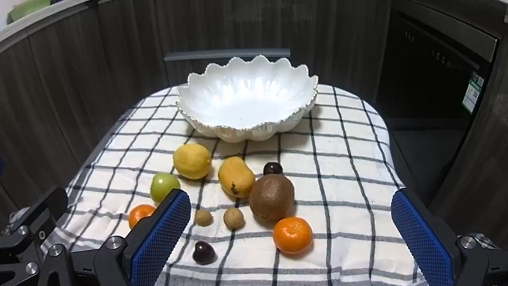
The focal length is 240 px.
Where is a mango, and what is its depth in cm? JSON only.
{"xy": [236, 177], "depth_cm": 32.0}
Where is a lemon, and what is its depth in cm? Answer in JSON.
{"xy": [192, 161], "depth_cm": 33.0}
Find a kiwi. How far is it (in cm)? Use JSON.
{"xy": [272, 198], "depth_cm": 28.2}
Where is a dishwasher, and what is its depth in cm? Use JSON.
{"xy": [438, 72], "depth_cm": 56.7}
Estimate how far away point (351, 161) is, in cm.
39.5
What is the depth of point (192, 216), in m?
0.298
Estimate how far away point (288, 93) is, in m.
0.546
